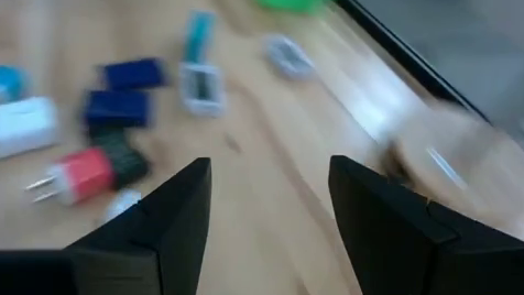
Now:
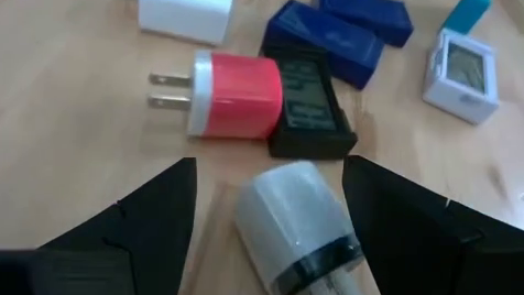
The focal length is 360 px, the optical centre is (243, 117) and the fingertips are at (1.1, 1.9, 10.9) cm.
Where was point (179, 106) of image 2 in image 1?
[52, 194]
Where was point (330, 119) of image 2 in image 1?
[139, 158]
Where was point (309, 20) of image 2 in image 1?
[107, 103]
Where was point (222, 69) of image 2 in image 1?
[70, 168]
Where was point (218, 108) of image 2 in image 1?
[77, 187]
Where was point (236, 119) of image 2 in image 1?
[88, 187]
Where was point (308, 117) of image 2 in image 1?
[127, 163]
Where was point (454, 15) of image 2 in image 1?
[189, 52]
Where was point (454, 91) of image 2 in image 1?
[199, 105]
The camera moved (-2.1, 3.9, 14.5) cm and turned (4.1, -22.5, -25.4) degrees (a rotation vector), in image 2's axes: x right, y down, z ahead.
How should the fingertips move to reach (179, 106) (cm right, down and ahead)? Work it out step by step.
Match in image 1: (52, 194)
Lens distortion: small
Corrected for the turn = (52, 194) rotated by (-4.1, 22.5, 25.4) degrees = (186, 159)
Parallax in y = 159 - 106 = 53 px
Pixels from centre = 159 - 117 = 42 px
Depth = (focal length * move down - pixels from centre * move ahead) / parallax = (360 * 3.9 - 42 * 14.5) / 53 = (1404 - 609) / 53 = 795 / 53 = 15.0 cm
Right of the camera = (x - centre x) * depth / focal length = (179 - 243) * 15.0 / 360 = -2.7 cm
Down from the camera = (y - centre y) * depth / focal length = (106 - 117) * 15.0 / 360 = -0.5 cm
Offset = (right, down, depth) - fingertips = (-2.7, -0.5, 15.0) - (1.1, 1.9, 10.9) = (-3.8, -2.4, 4.1) cm
Between the fingers? no
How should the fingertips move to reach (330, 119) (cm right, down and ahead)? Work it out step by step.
Match in image 1: (139, 158)
Lens distortion: small
Corrected for the turn = (139, 158) rotated by (-4.1, 22.5, 25.4) degrees = (266, 165)
Parallax in x = 266 - 330 = -64 px
Pixels from centre = 266 - 243 = 23 px
Depth = (focal length * move right - pixels from centre * move ahead) / parallax = (360 * (-2.1) - 23 * 14.5) / (-64) = (-756 - 333.5) / (-64) = -1089.5 / (-64) = 17.0 cm
Right of the camera = (x - centre x) * depth / focal length = (330 - 243) * 17.0 / 360 = 4.1 cm
Down from the camera = (y - centre y) * depth / focal length = (119 - 117) * 17.0 / 360 = 0.1 cm
Offset = (right, down, depth) - fingertips = (4.1, 0.1, 17.0) - (1.1, 1.9, 10.9) = (3.0, -1.8, 6.1) cm
Between the fingers? no
